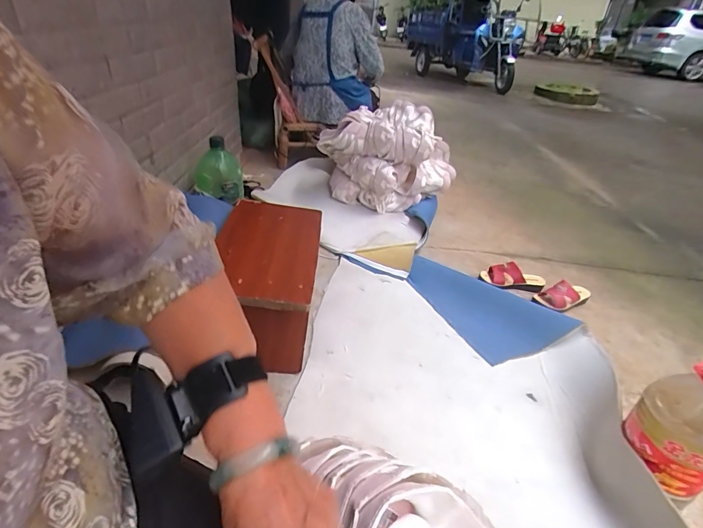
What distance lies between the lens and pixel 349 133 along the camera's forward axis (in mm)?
1602

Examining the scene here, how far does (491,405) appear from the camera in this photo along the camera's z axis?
95.1 centimetres

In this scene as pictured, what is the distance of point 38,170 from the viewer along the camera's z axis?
19.7cm

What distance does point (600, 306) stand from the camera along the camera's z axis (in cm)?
131.7

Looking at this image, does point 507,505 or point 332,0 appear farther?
point 332,0

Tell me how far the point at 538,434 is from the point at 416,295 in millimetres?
521

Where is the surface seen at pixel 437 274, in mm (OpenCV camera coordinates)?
(287, 34, 1345)

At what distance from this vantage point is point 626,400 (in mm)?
1033

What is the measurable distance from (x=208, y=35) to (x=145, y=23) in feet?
1.474

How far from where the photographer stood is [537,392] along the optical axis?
0.988m

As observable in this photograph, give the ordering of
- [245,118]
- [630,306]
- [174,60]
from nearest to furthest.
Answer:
[174,60]
[630,306]
[245,118]

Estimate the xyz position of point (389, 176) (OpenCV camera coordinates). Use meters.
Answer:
(0.148, -0.340, 1.571)

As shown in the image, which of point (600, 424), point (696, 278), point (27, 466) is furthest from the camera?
point (696, 278)

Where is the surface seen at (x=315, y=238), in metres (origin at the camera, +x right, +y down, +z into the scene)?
(-0.087, -0.063, 0.994)

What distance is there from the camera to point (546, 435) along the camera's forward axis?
0.894 meters

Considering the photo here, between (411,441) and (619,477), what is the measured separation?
407 mm

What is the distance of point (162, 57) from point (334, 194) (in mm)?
815

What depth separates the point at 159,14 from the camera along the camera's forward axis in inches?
42.95

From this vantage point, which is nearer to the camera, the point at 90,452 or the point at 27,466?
the point at 27,466

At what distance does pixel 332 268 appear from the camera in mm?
1358

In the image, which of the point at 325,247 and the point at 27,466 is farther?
the point at 325,247

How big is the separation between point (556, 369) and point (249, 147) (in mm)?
1785

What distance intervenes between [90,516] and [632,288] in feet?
5.299
